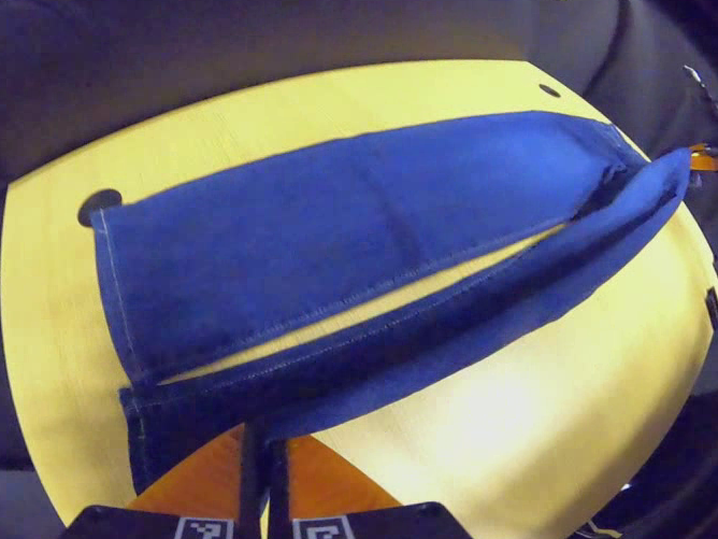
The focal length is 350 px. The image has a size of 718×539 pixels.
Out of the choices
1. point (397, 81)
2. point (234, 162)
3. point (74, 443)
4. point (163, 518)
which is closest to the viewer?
point (163, 518)

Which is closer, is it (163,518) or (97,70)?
(163,518)

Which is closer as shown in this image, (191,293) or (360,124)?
(191,293)

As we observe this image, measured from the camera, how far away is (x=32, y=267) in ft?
0.764

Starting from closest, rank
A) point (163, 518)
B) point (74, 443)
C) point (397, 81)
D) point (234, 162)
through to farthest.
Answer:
point (163, 518), point (74, 443), point (234, 162), point (397, 81)

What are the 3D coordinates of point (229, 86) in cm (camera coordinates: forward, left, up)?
(36.5, 14.9, 27.3)

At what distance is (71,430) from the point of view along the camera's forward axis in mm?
178

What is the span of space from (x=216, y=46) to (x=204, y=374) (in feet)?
1.230

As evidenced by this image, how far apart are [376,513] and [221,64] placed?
0.450 metres

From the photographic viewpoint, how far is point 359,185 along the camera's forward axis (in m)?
0.344

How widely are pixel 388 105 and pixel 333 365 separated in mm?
382

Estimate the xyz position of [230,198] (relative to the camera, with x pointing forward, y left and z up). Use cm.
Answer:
(30.7, 12.1, 7.9)

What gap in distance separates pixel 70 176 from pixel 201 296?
10.28 inches

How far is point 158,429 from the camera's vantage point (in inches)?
7.89

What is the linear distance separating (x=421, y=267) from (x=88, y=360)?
1.016 feet

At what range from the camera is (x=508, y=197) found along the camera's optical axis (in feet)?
1.254

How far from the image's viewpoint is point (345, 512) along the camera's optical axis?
71mm

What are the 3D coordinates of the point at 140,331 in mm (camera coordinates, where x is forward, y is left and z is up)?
(233, 174, -59)

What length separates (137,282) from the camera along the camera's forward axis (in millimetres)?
251

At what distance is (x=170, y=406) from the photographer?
212 millimetres

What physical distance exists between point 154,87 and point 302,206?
0.786 feet

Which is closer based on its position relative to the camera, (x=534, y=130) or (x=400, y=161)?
(x=400, y=161)

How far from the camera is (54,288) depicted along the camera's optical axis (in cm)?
23.0
